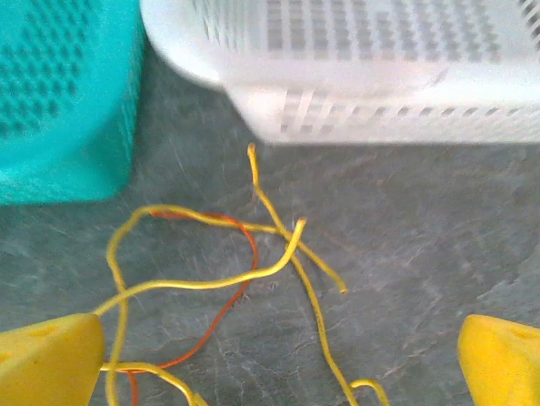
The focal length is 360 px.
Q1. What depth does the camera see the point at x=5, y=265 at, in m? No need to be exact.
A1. 0.19 meters

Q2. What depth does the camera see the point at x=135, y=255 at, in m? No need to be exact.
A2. 0.20 meters

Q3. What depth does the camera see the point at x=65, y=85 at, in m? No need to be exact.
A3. 0.23 meters

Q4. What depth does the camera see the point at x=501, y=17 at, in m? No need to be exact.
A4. 0.26 meters

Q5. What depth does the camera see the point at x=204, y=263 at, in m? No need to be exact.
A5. 0.19 meters

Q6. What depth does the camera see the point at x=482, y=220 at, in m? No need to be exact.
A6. 0.21 meters

